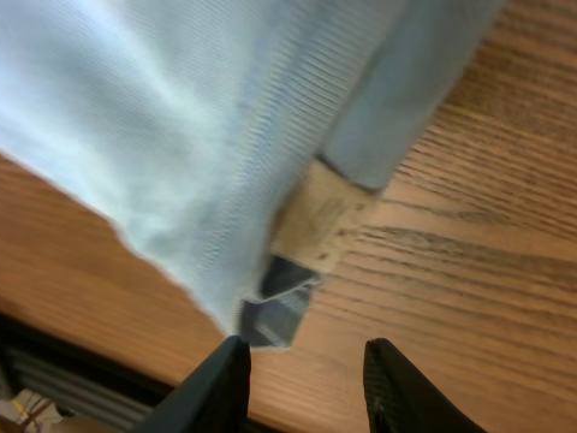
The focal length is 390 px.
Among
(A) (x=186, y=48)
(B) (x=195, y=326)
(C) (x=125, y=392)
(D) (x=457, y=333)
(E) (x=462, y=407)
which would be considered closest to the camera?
(A) (x=186, y=48)

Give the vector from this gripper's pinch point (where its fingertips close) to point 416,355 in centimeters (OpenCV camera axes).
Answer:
(5.7, 3.1, 8.6)

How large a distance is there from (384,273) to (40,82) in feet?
0.522

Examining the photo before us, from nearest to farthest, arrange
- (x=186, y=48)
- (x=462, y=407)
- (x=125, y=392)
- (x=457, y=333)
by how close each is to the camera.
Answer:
(x=186, y=48)
(x=457, y=333)
(x=462, y=407)
(x=125, y=392)

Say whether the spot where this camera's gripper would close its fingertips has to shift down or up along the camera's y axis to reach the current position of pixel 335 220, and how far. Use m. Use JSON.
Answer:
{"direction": "up", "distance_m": 0.033}

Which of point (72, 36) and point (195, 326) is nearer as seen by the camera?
point (72, 36)

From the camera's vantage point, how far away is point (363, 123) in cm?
12.2

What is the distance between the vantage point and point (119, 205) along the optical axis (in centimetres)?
17.8

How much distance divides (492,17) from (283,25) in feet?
0.191

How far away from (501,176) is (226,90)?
0.314ft

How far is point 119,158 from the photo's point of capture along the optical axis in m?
0.164

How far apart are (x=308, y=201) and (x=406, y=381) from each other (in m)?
0.077

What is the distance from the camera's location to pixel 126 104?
0.152 m

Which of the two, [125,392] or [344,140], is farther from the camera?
[125,392]

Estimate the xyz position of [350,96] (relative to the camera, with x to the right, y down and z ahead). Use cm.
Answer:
(1.9, -3.6, 11.8)

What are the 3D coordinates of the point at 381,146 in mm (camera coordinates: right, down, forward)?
(31, -23, 126)

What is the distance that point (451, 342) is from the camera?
0.170 meters

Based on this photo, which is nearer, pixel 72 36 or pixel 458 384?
pixel 72 36

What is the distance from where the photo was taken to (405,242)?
0.150 metres

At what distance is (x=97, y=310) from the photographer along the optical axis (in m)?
0.249

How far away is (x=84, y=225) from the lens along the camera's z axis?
208mm

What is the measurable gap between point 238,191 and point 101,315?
16.3cm

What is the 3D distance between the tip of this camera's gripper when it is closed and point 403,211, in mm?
72

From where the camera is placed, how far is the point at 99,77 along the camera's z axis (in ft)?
0.493

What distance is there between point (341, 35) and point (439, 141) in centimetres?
4.6

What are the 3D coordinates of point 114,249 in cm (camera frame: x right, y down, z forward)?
(-9.2, 1.8, 21.0)

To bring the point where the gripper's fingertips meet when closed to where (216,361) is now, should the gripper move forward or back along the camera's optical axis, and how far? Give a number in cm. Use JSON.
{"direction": "back", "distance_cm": 1.7}
